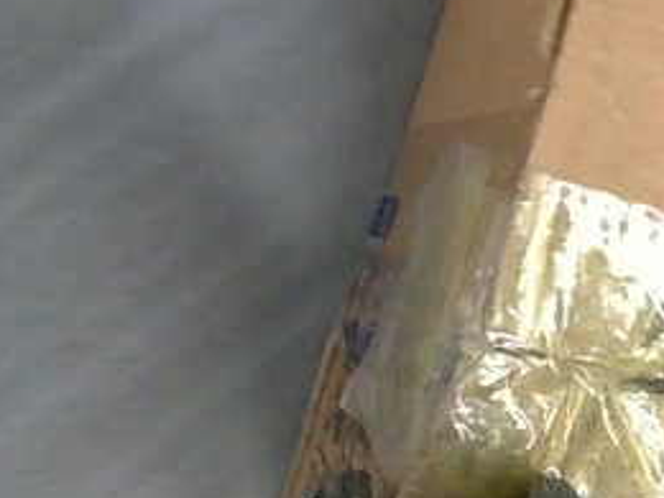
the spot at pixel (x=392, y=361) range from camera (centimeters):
15.2
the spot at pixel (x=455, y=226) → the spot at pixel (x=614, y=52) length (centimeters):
3.3
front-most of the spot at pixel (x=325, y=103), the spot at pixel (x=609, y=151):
spot at pixel (x=609, y=151)
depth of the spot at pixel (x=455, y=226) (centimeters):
14.6
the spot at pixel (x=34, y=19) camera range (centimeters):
21.3
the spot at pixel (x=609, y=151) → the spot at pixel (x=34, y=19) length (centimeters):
12.7
